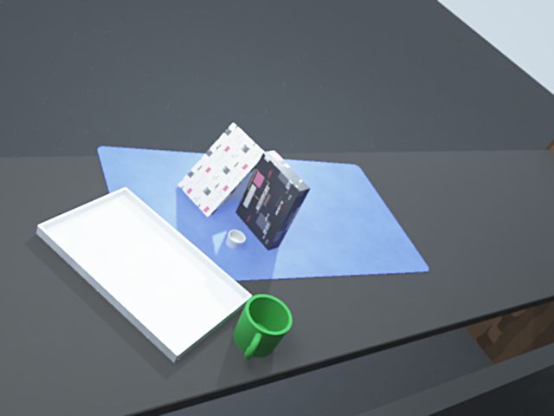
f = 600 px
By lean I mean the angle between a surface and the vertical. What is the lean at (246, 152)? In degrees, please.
33°
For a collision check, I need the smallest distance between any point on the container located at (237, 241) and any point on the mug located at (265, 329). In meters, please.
0.155 meters
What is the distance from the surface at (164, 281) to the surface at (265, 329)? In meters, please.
0.180 meters
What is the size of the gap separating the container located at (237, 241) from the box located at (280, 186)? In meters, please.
0.040 meters
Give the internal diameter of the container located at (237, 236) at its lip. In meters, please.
0.029 meters
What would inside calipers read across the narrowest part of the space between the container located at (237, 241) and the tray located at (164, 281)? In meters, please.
0.071 meters
